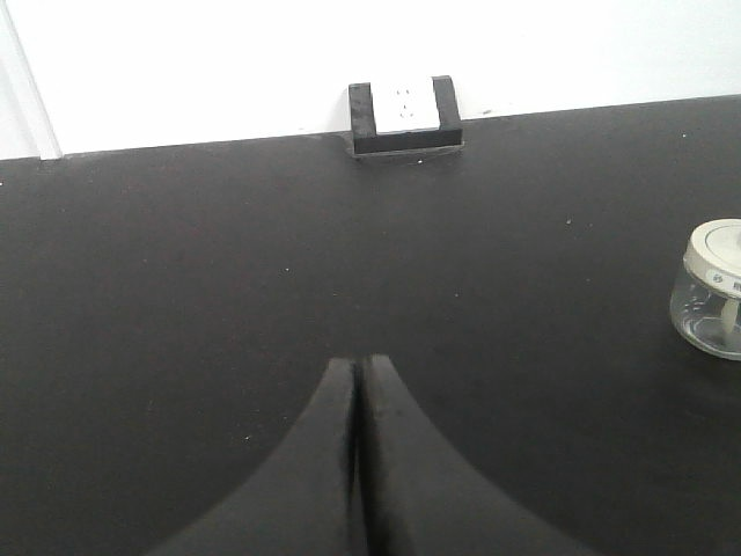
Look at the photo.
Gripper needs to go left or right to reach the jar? right
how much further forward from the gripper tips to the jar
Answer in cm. 25.6 centimetres
